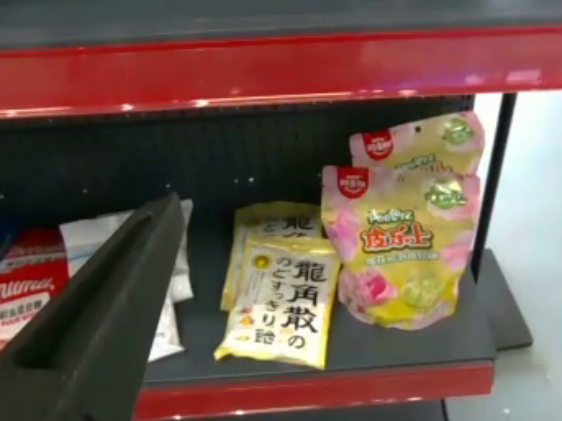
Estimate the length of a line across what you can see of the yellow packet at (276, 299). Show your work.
Real size ≈ 11.7 cm
Endpoints: (239, 294), (331, 308)
Apparent size = √((331 - 239)² + (308 - 294)²) = 93 px
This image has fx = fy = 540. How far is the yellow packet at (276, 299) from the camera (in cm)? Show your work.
Depth = focal length × real size / apparent size = 540 × 11.7 / 93 = 67.9 cm
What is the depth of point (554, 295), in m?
1.316
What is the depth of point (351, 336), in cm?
65.7
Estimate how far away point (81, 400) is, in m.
0.078
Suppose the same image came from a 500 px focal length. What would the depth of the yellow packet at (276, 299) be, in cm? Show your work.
Depth = focal length × real size / apparent size = 500 × 11.7 / 93 = 62.9 cm
